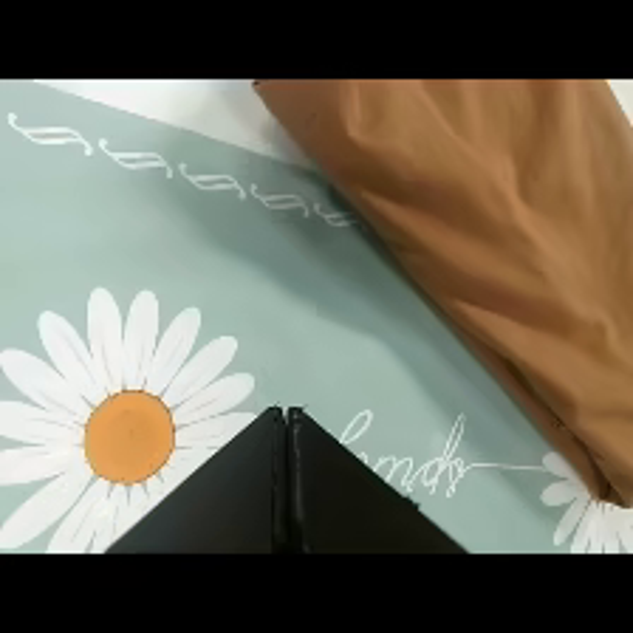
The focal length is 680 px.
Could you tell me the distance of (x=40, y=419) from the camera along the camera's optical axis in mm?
259

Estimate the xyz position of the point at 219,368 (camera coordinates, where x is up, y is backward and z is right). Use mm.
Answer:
(-18, -298, -33)

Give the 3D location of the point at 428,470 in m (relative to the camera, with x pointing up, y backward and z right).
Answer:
(-0.076, -0.358, 0.070)

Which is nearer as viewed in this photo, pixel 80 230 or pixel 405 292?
pixel 80 230

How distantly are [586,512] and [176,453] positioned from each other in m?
0.277

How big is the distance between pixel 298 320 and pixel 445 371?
0.096m

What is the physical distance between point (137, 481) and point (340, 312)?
0.412ft

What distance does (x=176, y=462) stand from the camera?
0.938 feet

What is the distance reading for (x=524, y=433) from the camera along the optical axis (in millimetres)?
398

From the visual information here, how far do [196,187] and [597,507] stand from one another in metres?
0.322

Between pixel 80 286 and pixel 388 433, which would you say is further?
pixel 388 433

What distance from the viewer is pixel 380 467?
1.122 feet

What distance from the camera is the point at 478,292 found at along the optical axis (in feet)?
1.070

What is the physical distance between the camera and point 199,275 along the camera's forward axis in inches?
11.64

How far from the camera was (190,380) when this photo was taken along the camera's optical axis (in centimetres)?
29.1

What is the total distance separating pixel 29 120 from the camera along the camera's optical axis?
262mm

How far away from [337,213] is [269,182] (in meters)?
0.040

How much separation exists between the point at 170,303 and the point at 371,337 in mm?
108

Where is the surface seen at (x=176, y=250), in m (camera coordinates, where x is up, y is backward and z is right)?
(0.033, -0.291, -0.051)

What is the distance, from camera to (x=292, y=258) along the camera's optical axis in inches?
12.63

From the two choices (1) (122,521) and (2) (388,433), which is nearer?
(1) (122,521)
